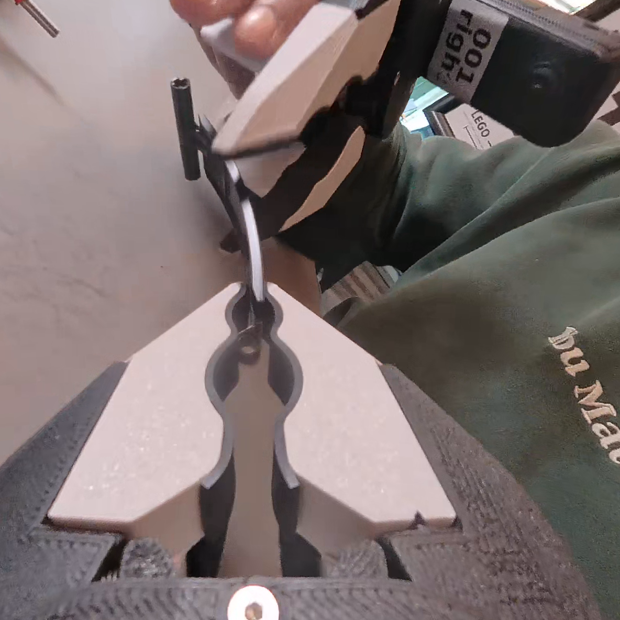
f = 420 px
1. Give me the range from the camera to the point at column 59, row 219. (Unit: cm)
about 15.4 centimetres
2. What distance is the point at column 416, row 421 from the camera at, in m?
about 0.084 metres
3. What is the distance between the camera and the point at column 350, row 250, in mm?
about 434 millimetres
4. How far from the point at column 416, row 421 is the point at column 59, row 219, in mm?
about 148 millimetres
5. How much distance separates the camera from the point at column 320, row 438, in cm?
about 7.8 centimetres
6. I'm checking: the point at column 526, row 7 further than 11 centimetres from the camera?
yep
